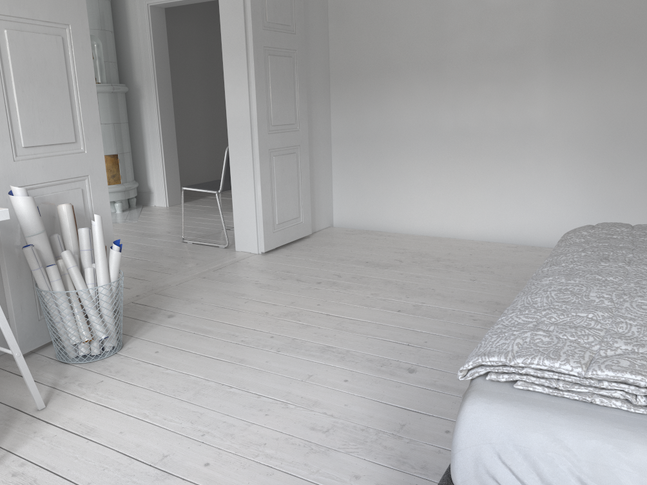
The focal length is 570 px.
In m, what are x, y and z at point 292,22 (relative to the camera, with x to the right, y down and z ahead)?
(-0.23, -1.65, 4.28)

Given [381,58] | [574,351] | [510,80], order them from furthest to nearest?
[381,58] → [510,80] → [574,351]

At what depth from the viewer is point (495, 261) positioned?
393 cm

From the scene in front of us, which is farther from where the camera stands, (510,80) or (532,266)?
(510,80)

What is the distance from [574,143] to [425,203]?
47.8 inches

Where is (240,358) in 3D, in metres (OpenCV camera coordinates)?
(-0.37, 0.52, 2.54)

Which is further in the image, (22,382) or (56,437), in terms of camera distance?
(22,382)

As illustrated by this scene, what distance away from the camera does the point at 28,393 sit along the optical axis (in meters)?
2.28

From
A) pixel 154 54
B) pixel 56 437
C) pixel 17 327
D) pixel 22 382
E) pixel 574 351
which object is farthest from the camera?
pixel 154 54

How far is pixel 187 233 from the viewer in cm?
507

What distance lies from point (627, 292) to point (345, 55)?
12.5 feet

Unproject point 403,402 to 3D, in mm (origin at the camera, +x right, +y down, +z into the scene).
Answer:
(297, 596, 2134)

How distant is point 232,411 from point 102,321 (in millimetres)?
860

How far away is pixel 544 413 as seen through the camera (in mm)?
1064

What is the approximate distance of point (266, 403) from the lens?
84.7 inches

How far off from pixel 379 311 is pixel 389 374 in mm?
728

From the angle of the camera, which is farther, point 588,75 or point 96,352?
point 588,75

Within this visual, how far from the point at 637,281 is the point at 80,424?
187 centimetres

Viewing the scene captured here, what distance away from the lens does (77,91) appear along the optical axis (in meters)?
2.78

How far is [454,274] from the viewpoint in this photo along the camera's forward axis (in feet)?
12.0

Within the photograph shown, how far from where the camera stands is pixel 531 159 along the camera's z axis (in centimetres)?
423

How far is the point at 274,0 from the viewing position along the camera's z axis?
4062 mm

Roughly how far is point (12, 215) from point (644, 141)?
12.5 feet
